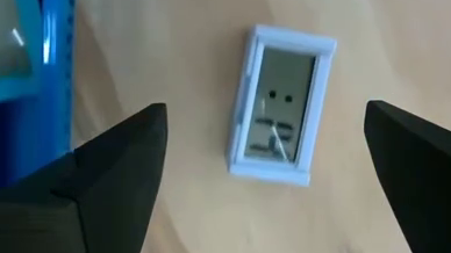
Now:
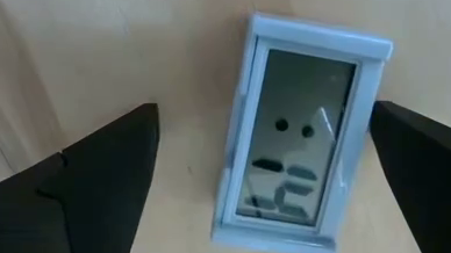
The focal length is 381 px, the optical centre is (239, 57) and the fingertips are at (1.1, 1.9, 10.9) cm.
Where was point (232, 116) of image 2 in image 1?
[239, 90]
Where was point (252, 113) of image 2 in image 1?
[254, 86]
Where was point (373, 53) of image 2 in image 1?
[326, 47]
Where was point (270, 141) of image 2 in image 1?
[265, 105]
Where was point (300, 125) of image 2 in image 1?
[283, 95]
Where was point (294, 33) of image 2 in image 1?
[279, 36]
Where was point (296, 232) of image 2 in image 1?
[283, 168]
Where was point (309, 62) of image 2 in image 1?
[288, 55]
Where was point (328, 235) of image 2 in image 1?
[303, 169]
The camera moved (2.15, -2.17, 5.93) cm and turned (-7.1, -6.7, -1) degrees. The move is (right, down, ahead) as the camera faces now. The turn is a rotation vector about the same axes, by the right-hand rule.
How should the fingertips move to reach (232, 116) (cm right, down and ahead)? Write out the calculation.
Match in image 1: (239, 90)
Lens distortion: small
Corrected for the turn = (239, 90) rotated by (7.1, 6.7, 1) degrees = (284, 43)
Disparity in y = 43 − 116 = -73 px
Pixels from centre = 43 − 57 = -14 px
Depth = (focal length × move down − pixels from centre × move ahead) ÷ disparity = (381 × (-2.17) − (-14) × 5.93) ÷ (-73) = (-826.77 − (-83.02)) ÷ (-73) = -743.75 ÷ (-73) = 10.2 cm
Right of the camera = (x − centre x) × depth ÷ focal length = (232 − 239) × 10.2 ÷ 381 = -0.2 cm
Down from the camera = (y − centre y) × depth ÷ focal length = (116 − 57) × 10.2 ÷ 381 = 1.6 cm
From the fingertips = (right, down, depth) − fingertips = (-0.2, 1.6, 10.2) − (1.1, 1.9, 10.9) = (-1.3, -0.3, -0.7) cm
Would closing now pinch that exact spot? yes
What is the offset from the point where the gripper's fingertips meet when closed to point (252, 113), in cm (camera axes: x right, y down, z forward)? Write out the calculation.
Match in image 1: (254, 86)
Lens distortion: small
Corrected for the turn = (254, 86) rotated by (7.1, 6.7, 1) degrees = (299, 39)
Disparity in y = 39 − 113 = -74 px
Pixels from centre = 39 − 57 = -18 px
Depth = (focal length × move down − pixels from centre × move ahead) ÷ disparity = (381 × (-2.17) − (-18) × 5.93) ÷ (-74) = (-826.77 − (-106.74)) ÷ (-74) = -720.03 ÷ (-74) = 9.7 cm
Right of the camera = (x − centre x) × depth ÷ focal length = (252 − 239) × 9.7 ÷ 381 = 0.3 cm
Down from the camera = (y − centre y) × depth ÷ focal length = (113 − 57) × 9.7 ÷ 381 = 1.4 cm
From the fingertips = (right, down, depth) − fingertips = (0.3, 1.4, 9.7) − (1.1, 1.9, 10.9) = (-0.8, -0.5, -1.2) cm
Would closing now pinch that exact spot? yes
